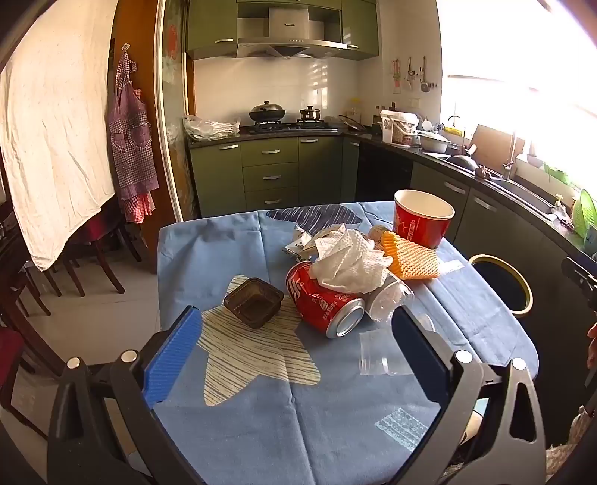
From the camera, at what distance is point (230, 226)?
51.0 centimetres

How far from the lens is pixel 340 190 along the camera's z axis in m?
2.09

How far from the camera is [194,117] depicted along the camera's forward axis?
58.66 inches

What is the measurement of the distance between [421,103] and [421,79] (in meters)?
0.23

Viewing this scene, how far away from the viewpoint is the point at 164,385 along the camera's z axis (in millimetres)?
64

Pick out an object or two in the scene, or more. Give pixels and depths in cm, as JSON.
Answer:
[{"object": "table", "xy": [224, 239], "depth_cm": 49.0}]

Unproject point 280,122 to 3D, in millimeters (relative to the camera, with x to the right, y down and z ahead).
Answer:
(-139, -1093, 1853)

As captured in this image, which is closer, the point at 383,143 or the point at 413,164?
the point at 413,164

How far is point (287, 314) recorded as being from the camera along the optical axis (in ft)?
1.07

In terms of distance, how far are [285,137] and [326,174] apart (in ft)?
1.66

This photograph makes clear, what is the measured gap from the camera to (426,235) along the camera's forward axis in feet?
1.25

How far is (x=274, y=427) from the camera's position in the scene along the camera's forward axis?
0.19 meters

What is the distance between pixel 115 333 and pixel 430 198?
1638 mm

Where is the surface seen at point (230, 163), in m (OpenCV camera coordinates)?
(-0.526, -0.648, 1.693)

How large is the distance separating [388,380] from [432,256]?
0.24 metres

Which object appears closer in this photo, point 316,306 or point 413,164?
point 316,306

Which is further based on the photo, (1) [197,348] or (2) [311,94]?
(2) [311,94]

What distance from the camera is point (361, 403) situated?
0.680 feet
